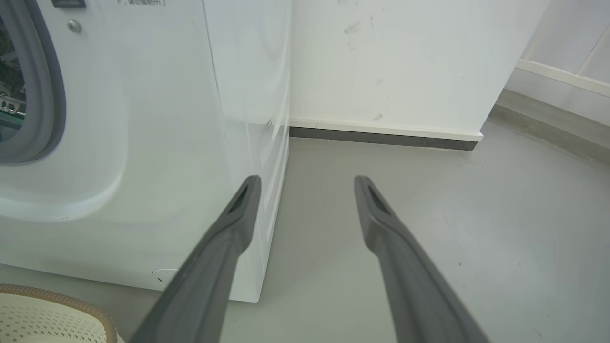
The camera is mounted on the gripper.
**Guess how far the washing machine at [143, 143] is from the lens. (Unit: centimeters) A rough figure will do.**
19cm

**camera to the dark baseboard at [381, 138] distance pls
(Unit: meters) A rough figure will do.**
0.84m

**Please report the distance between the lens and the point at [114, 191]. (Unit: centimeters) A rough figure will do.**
23cm

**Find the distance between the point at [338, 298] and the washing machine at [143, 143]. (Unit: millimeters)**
431mm

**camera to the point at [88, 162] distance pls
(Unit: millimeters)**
236mm

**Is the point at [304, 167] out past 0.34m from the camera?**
yes

